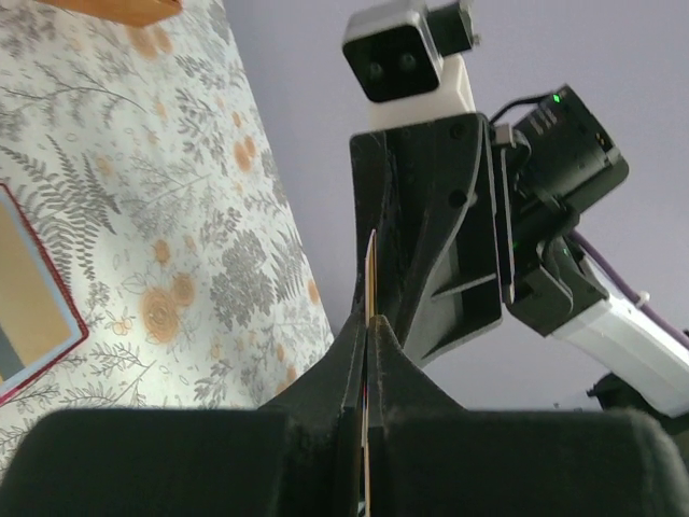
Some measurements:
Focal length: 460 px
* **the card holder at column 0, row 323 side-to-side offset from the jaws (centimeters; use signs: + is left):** 19
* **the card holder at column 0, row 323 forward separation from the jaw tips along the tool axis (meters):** 0.04
